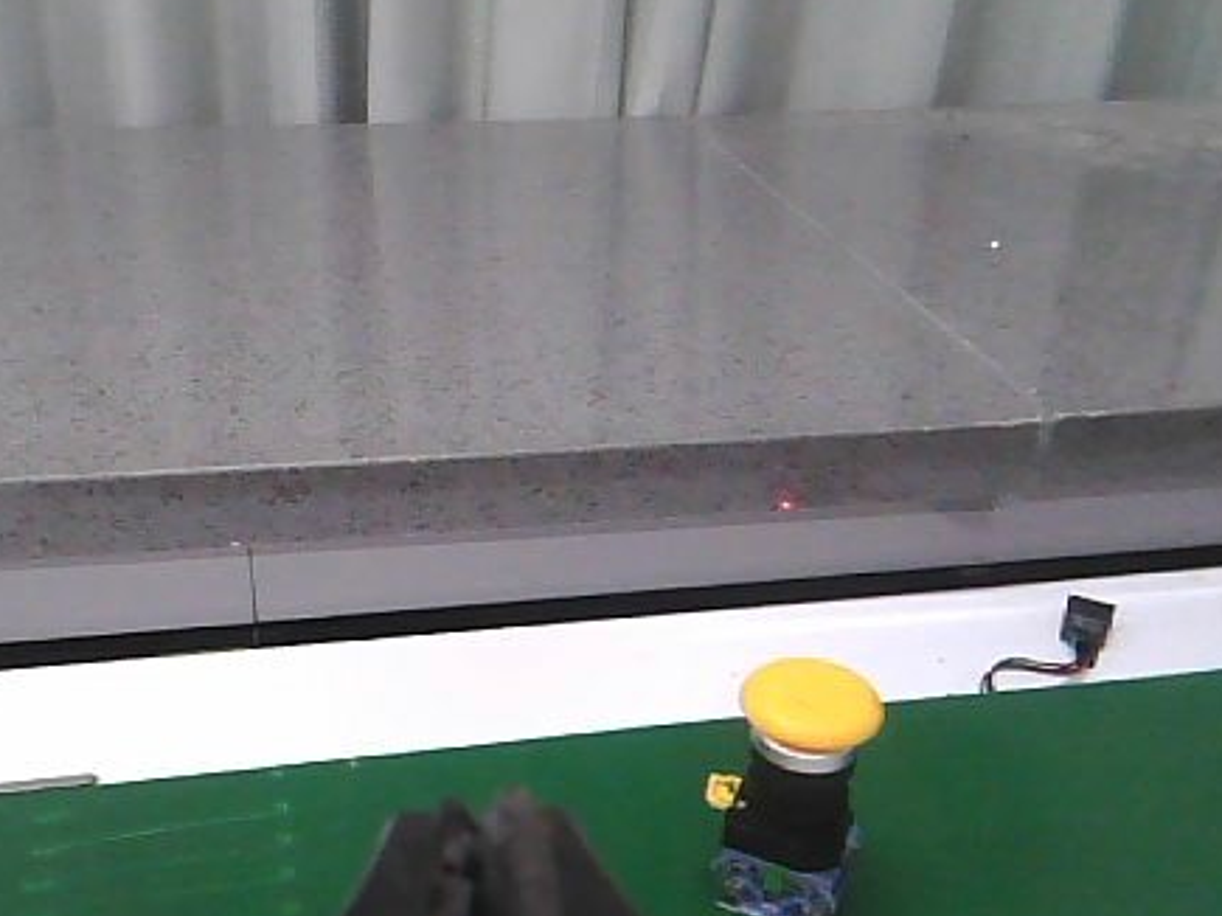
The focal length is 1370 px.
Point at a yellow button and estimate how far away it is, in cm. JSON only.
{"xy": [807, 703], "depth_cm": 37.4}
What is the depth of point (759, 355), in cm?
71.0
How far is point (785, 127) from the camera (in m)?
1.16
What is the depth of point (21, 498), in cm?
58.8
